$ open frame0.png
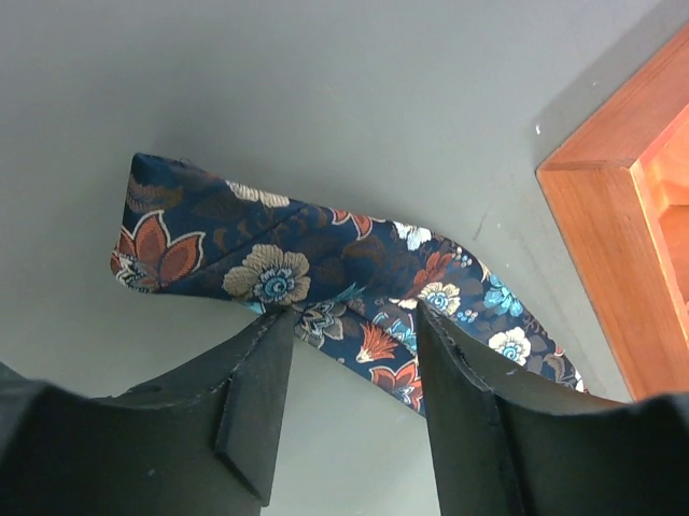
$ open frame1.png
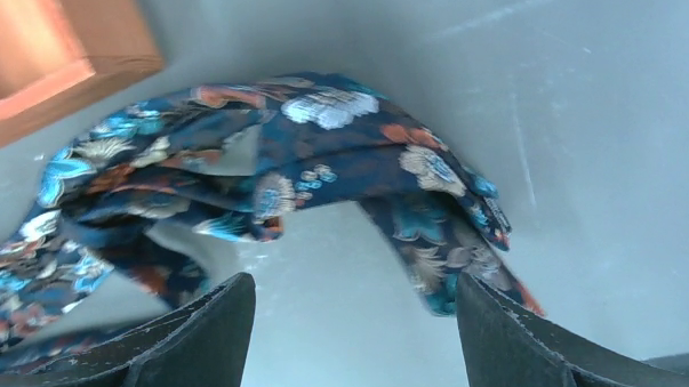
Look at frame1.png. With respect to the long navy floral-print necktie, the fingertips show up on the right side of the frame.
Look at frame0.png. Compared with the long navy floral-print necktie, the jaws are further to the right in the image.
